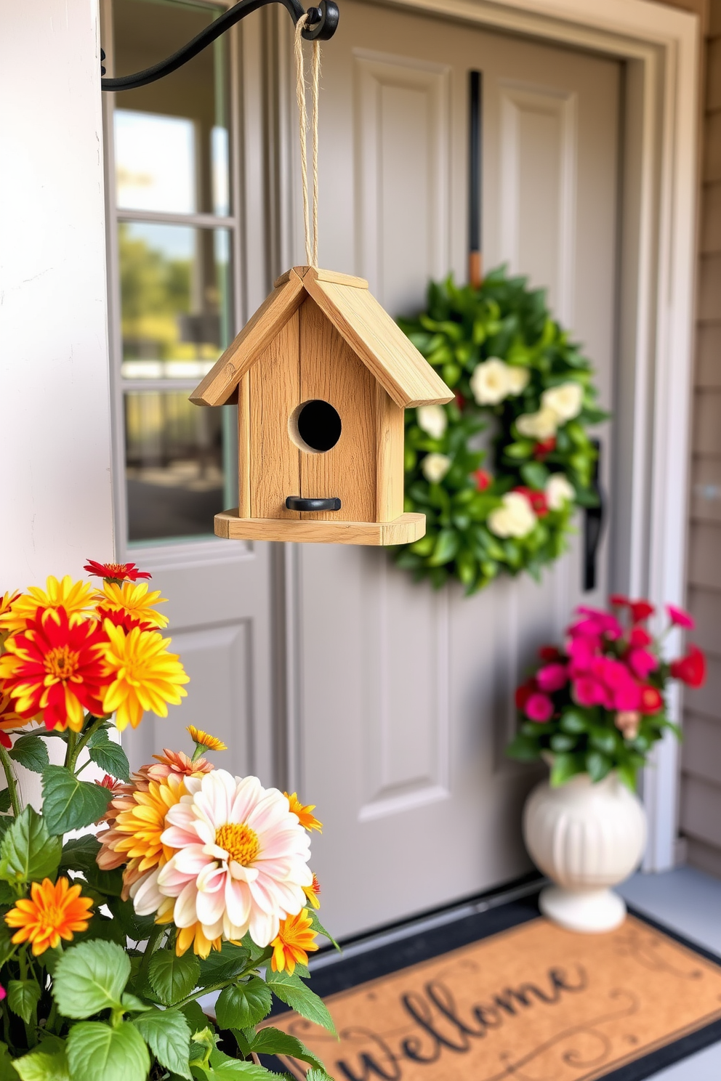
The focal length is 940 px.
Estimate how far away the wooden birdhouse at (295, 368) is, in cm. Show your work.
Endpoints: (321, 268), (321, 541)
True size ~ 30.0 cm
Apparent size = 541 - 268 = 273 px
Depth = focal length * true size / apparent size = 940 * 30.0 / 273 = 103.3 cm
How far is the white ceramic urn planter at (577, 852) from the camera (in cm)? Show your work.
Endpoints: (584, 774), (584, 931)
True size ~ 37.0 cm
Apparent size = 931 - 774 = 157 px
Depth = focal length * true size / apparent size = 940 * 37.0 / 157 = 221.5 cm
